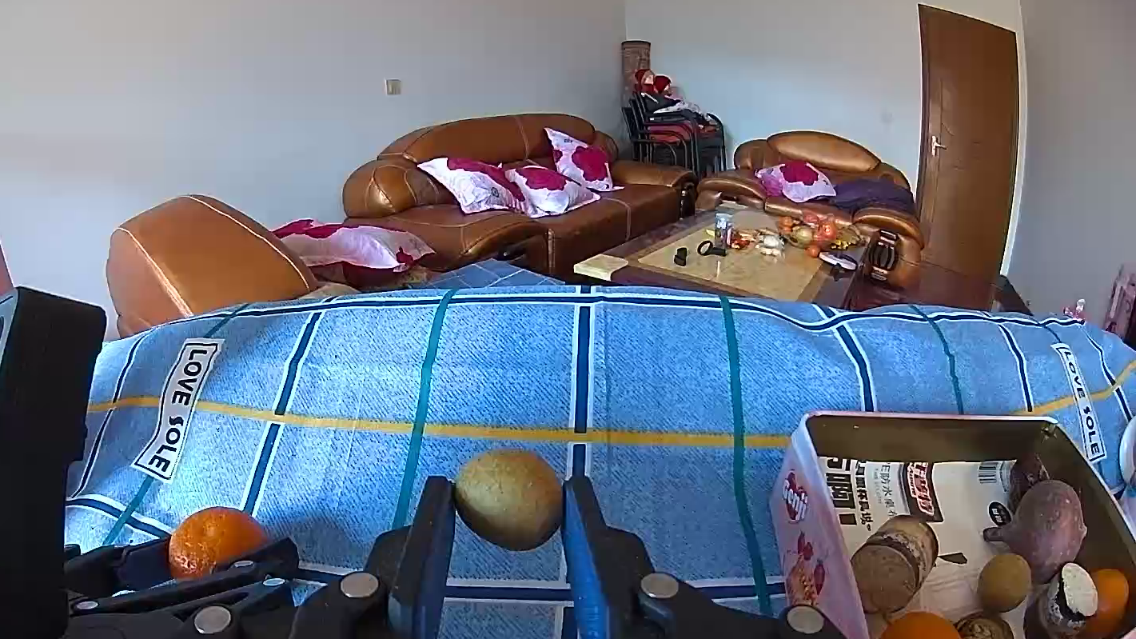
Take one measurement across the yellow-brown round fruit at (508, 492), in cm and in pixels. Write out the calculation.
Physical size ≈ 2.4 cm
Endpoints: (508, 449), (508, 549)
Size in pixels = 549 − 449 = 100 px
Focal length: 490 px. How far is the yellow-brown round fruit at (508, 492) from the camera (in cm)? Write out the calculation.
Distance = focal length × physical size / size in pixels = 490 × 2.4 / 100 = 11.8 cm
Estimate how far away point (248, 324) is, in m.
0.288
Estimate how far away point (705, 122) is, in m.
3.340
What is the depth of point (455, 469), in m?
0.225
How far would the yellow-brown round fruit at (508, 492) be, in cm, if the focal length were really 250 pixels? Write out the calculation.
Distance = focal length × physical size / size in pixels = 250 × 2.4 / 100 = 6.0 cm
